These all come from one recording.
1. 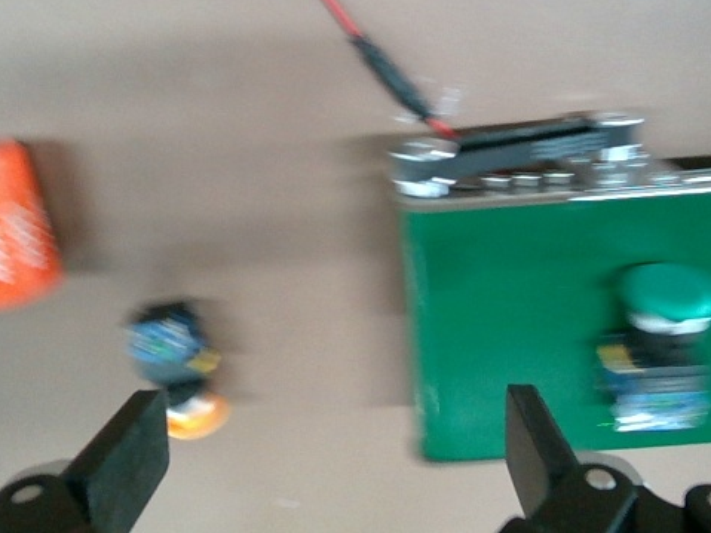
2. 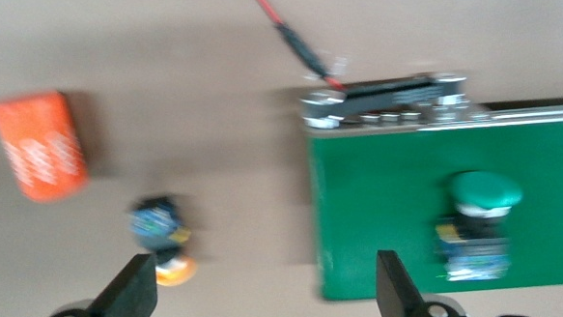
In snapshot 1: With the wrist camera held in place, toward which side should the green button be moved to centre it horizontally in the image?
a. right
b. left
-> b
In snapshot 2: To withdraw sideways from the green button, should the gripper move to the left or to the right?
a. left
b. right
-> a
